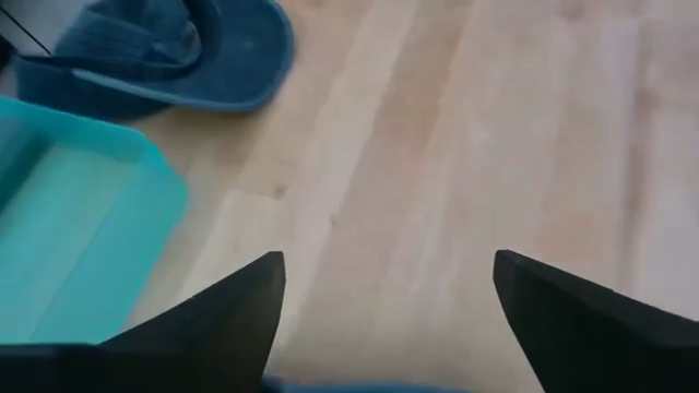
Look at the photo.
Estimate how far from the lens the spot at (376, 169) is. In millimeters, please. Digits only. 277
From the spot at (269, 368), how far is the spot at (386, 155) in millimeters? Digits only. 174
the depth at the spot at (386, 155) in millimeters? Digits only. 281
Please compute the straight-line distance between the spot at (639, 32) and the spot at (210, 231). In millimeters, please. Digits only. 388
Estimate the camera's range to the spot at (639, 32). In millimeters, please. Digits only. 291
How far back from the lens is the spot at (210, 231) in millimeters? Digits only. 277
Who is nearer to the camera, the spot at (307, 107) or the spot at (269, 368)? spot at (269, 368)
